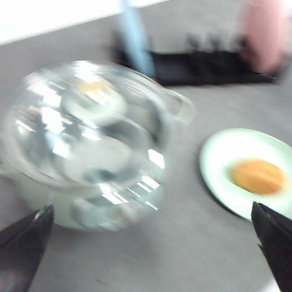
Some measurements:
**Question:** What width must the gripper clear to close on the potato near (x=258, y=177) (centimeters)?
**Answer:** About 6.2 cm across.

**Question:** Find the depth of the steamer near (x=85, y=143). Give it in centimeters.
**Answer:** Its depth is about 49.4 cm.

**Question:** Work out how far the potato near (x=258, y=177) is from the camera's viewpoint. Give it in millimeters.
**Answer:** I'd estimate 477 mm.

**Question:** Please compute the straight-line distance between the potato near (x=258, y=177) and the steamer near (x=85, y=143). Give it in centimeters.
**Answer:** Estimated: 30.8 cm.

